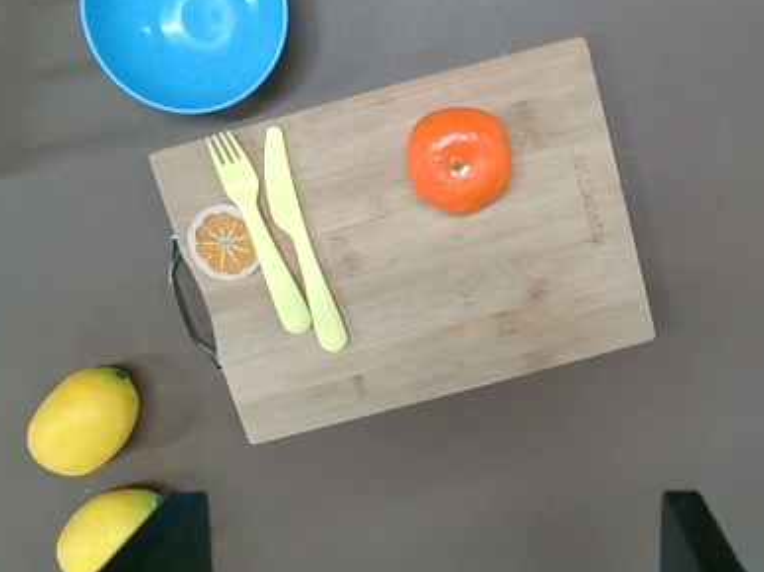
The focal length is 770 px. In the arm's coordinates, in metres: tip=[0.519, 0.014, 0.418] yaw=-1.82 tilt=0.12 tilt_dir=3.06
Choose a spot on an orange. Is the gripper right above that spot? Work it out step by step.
Orange: at (460, 146)
Spot straight below the gripper: (459, 202)
Offset right in the image ≈ 0.002 m
Offset up in the image ≈ 0.038 m
Image right, in the arm's axes = (cos(yaw), sin(yaw)) = (cos(-1.82), sin(-1.82)) = (-0.247, -0.969)
Image up, in the arm's axes = (-sin(yaw), cos(yaw)) = (0.969, -0.247)
Move = offset right · image right + offset up · image up = 0.002 · (-0.247, -0.969) + 0.038 · (0.969, -0.247) = (0.036, -0.011) m
New position = tip + move = (0.519, 0.014) + (0.036, -0.011) = (0.555, 0.003) m
Distance to move = √(0.036² + (-0.011)²) = 0.038 m
Lined up (within 0.02 m)? 0.038 ≥ 0.02, so no
